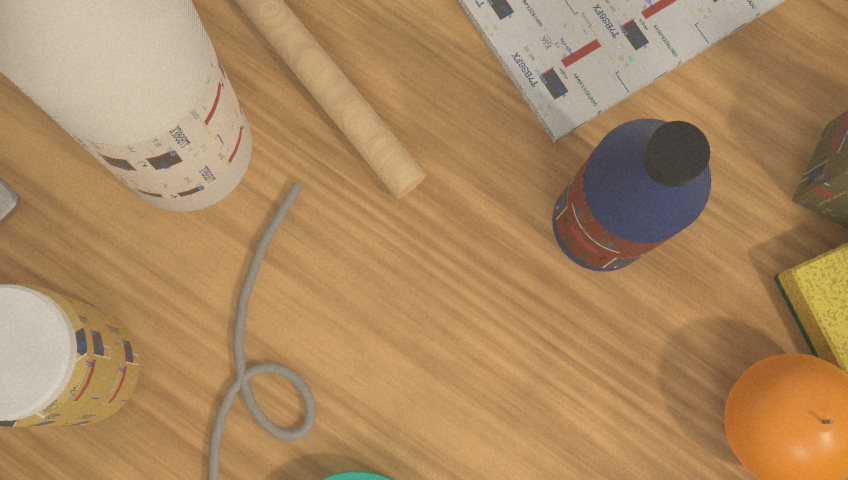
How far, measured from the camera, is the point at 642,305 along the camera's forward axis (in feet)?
2.07

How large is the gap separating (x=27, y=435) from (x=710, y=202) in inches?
18.05

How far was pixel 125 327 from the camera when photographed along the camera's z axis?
60.3 cm

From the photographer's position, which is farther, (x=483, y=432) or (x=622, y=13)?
(x=622, y=13)

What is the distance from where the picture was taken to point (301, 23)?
0.64 metres

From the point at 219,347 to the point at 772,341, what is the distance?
35.3 centimetres

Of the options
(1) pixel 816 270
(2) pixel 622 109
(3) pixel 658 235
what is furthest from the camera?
(2) pixel 622 109

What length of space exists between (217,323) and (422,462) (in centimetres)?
15.6

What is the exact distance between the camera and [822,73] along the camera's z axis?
2.179ft

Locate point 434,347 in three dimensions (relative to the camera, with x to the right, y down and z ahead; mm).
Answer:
(7, 68, 621)

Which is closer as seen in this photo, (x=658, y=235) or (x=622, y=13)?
(x=658, y=235)

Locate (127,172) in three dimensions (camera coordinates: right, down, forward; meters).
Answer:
(-0.162, -0.037, 0.535)

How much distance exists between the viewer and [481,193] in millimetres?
640

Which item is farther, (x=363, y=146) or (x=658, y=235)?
(x=363, y=146)

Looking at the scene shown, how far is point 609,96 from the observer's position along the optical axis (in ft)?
2.12

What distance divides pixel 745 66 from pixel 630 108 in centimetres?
8.5

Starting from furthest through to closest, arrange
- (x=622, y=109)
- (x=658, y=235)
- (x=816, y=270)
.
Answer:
(x=622, y=109)
(x=816, y=270)
(x=658, y=235)

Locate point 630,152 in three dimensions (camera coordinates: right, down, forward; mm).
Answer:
(105, -44, 497)

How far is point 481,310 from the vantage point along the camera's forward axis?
2.054ft

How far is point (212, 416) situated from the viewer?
60.8cm

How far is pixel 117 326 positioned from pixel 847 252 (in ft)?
1.47

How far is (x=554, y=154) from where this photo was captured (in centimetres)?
64.7

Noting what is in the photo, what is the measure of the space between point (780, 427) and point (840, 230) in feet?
0.54
